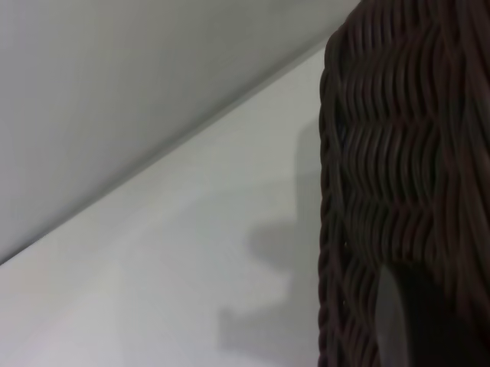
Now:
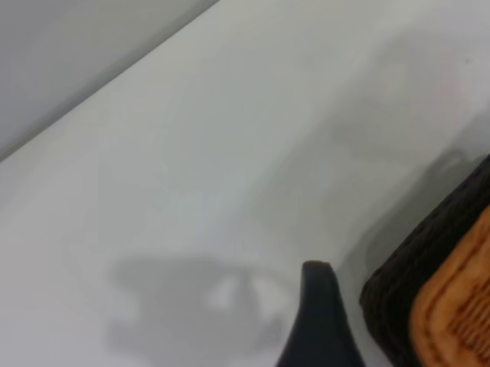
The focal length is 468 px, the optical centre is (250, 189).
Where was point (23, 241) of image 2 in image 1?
[110, 294]
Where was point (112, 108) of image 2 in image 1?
[239, 127]
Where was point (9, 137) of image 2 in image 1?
[116, 154]
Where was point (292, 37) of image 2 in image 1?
out of view
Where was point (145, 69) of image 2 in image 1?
[288, 76]
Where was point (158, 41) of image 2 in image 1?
[312, 38]
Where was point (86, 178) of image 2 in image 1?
[195, 220]
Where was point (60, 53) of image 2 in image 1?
[181, 51]
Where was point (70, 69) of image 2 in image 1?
[193, 74]
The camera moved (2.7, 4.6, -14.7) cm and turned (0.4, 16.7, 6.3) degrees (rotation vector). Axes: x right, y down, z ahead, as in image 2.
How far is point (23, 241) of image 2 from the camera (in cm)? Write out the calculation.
In image 1: (110, 294)
Lens distortion: small
Corrected for the turn = (110, 294) rotated by (-0.4, -16.7, -6.3) degrees = (-43, 338)
Shift in y = 338 - 241 = 97 px
Pixels from centre = 338 - 189 = 149 px
Depth = (focal length * move down - pixels from centre * move ahead) / shift = (468 * 4.6 - 149 * (-14.7)) / 97 = (2152.8 - (-2190.3)) / 97 = 4343.1 / 97 = 44.8 cm
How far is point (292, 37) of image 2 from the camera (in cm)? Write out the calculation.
In image 1: out of view, so can't triangulate
Estimated depth ≈ 51.6 cm
